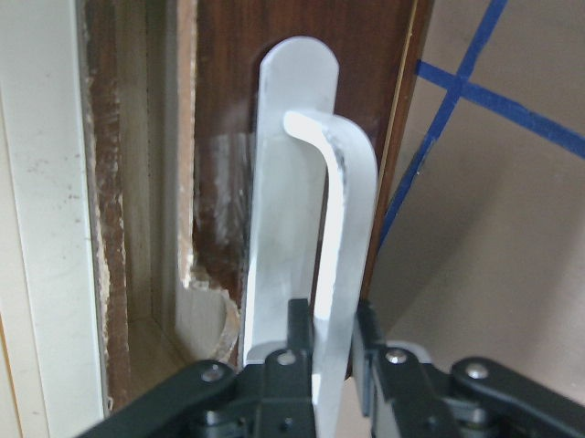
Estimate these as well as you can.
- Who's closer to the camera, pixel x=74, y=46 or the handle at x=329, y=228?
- The handle at x=329, y=228
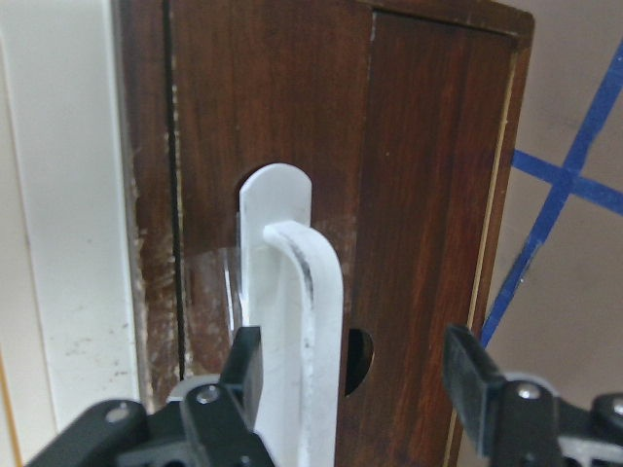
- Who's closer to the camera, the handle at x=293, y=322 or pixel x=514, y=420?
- Pixel x=514, y=420
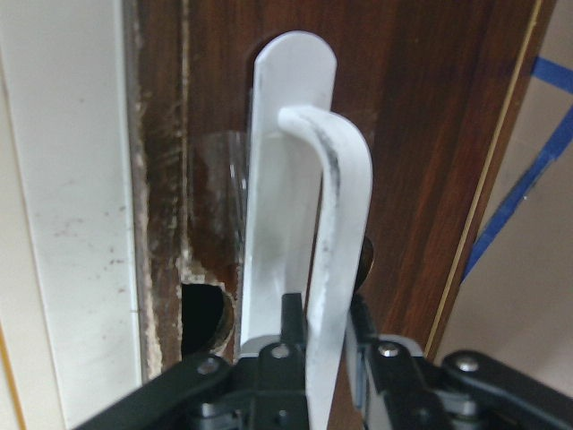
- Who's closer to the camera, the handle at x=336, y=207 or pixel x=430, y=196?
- The handle at x=336, y=207
